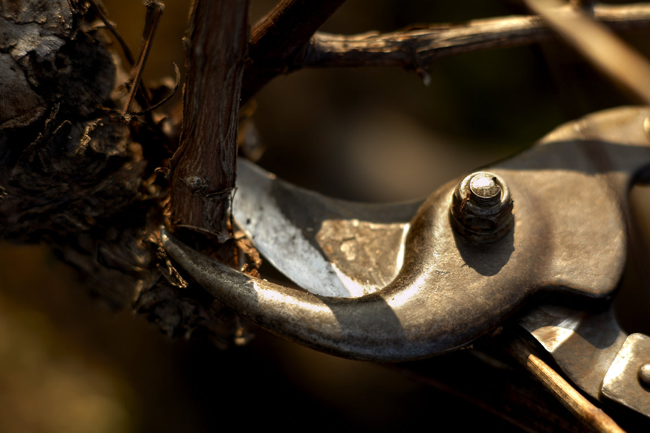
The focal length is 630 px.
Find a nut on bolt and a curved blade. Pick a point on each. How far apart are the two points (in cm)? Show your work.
Nut on bolt: at (482, 208), depth ≈ 11.9 cm
Curved blade: at (321, 234), depth ≈ 13.8 cm
Gap in the image plane ≈ 3.1 cm
Depth gap = 13.8 - 11.9 = 1.9 cm
Distance = sqrt(gap in the image plane^2 + depth gap^2) = sqrt(3.1^2 + 1.9^2) = 3.6 cm
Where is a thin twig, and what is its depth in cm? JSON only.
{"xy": [167, 97], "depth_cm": 11.9}
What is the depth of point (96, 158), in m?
0.122
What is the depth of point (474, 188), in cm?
11.9
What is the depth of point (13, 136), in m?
0.117
